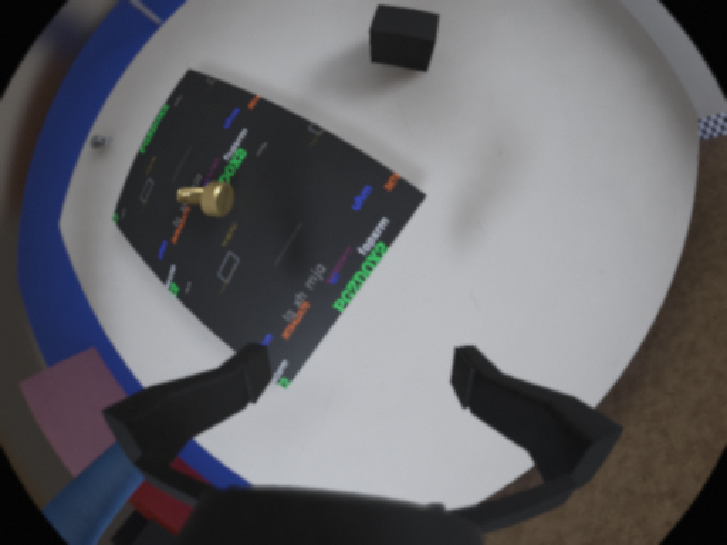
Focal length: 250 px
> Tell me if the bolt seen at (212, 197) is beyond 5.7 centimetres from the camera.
Yep.
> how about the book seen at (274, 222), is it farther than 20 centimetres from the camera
Nope.
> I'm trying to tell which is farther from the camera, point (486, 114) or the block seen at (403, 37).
Point (486, 114).
